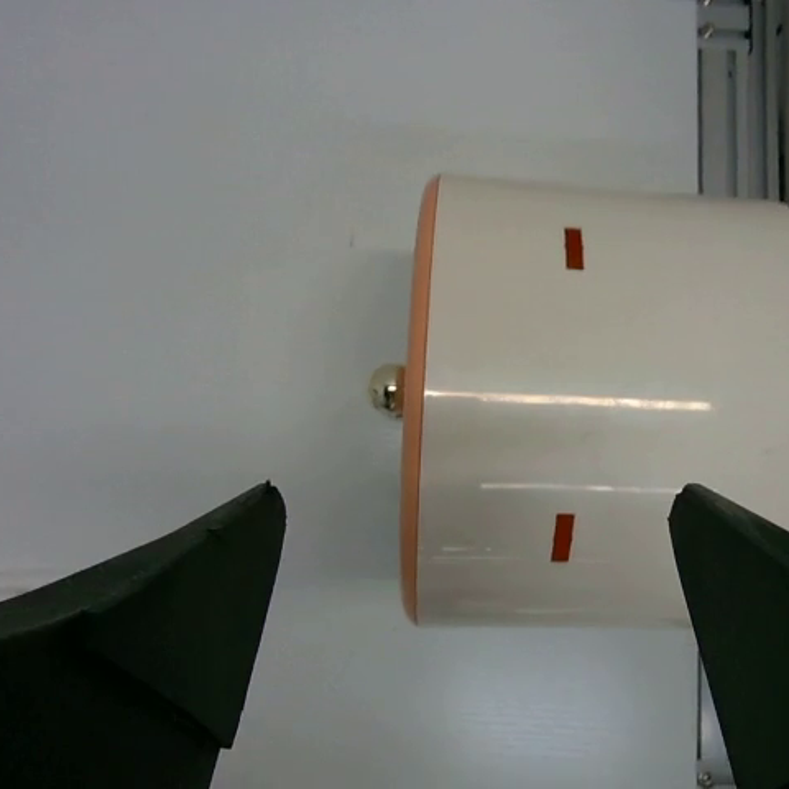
Operator: What is the remaining forward travel for the fingers to reach the small brass knob (cm)?
Robot: 10.7cm.
Operator: In the photo, does the small brass knob appear to the left of the hand? Yes or no?
Robot: Yes.
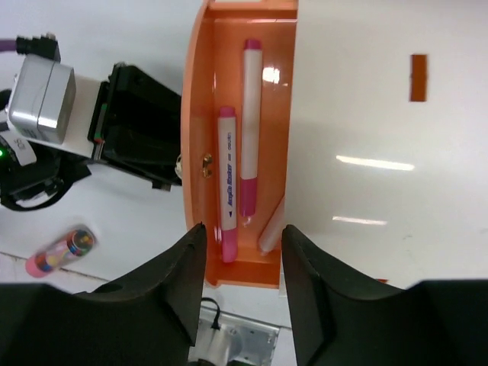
Operator: What is the remaining forward travel for the fingers to reach the pink cap @ x=229, y=235 (cm)?
Robot: 3.8cm.
Operator: In the photo, does the small orange strip @ x=419, y=60 appear to the left of the hand? Yes or no?
Robot: No.
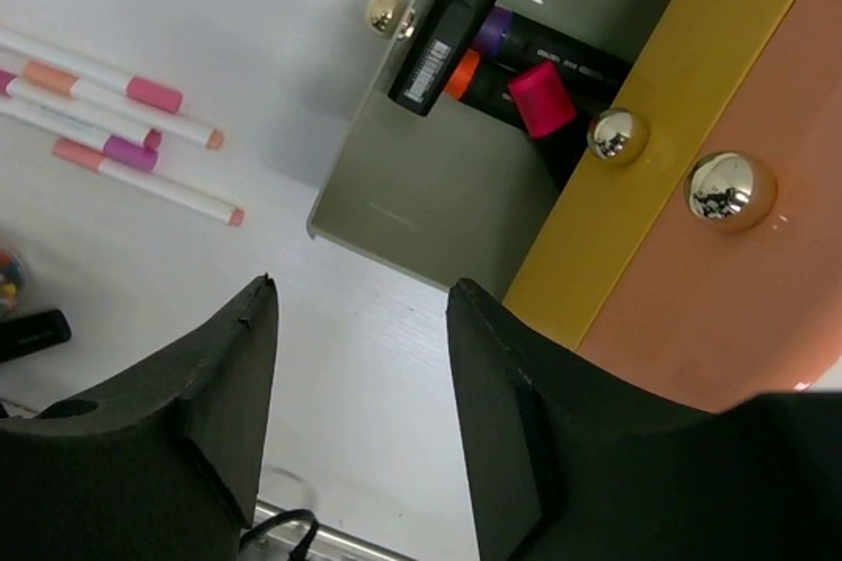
Operator: What is the remaining forward travel for the fingers to reach the knob @ x=729, y=188 (cm)?
Robot: 2.9cm.
Operator: In the photo, does the knob @ x=729, y=188 appear to the left of the hand? Yes or no?
Robot: No.
